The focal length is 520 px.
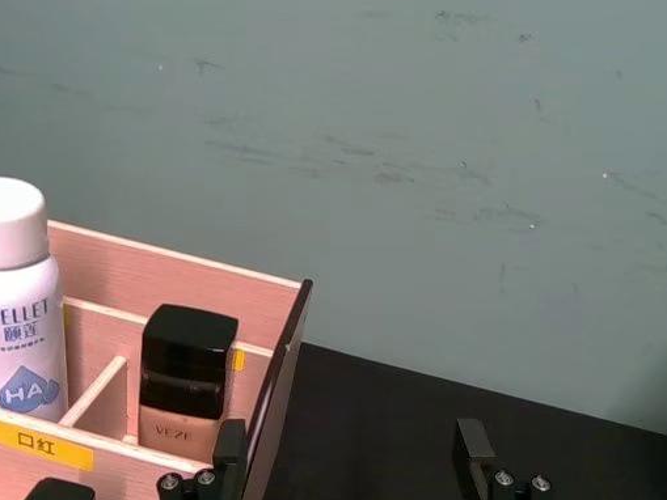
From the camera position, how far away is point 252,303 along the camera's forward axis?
29.9 cm

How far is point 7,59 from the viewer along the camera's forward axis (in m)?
0.42

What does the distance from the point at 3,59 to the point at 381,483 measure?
441 millimetres

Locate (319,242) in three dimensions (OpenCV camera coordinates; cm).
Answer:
(-1.3, -0.6, 44.8)

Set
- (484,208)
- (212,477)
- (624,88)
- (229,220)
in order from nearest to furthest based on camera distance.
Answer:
1. (212,477)
2. (624,88)
3. (484,208)
4. (229,220)

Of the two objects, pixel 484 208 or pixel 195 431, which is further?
pixel 484 208

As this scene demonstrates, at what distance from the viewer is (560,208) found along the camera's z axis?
409 millimetres

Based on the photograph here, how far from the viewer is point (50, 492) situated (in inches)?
6.51

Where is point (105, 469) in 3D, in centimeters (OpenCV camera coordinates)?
(-9.6, 9.2, 21.0)

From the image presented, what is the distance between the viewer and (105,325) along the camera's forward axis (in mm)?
255

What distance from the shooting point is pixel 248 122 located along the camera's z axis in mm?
413

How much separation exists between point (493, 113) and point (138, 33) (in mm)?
274

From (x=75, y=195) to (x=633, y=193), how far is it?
46.6 cm

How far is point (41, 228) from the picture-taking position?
207 millimetres

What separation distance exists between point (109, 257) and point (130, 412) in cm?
9.1

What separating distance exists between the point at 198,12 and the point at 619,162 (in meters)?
0.33

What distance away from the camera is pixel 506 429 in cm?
41.8

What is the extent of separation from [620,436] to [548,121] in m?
0.28

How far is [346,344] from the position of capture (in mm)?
487

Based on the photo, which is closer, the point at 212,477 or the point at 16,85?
the point at 212,477

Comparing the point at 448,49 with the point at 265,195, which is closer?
the point at 448,49

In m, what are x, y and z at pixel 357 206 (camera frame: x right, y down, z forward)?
(0.019, -0.036, 0.430)

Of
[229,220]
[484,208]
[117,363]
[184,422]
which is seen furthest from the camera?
[229,220]
